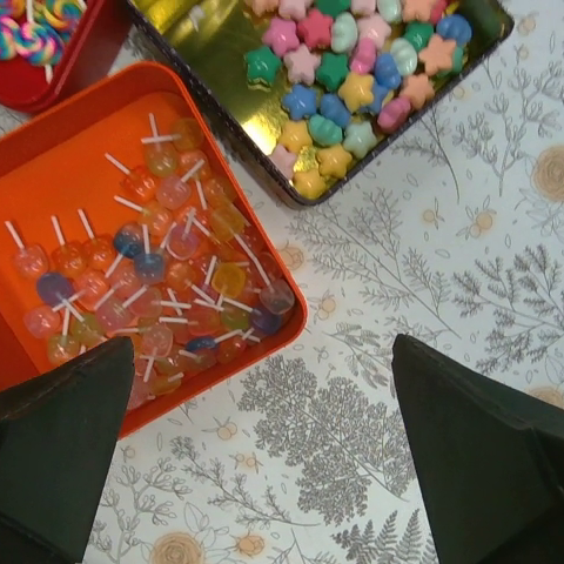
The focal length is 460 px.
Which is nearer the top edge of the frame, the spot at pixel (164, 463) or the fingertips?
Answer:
the fingertips
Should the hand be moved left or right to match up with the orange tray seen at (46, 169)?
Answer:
left
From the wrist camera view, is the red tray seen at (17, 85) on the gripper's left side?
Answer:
yes
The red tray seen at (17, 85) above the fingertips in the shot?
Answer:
yes
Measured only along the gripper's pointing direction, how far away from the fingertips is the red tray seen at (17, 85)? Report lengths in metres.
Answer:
about 0.212 m
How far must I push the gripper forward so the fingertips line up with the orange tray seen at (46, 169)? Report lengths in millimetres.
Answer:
about 176 mm
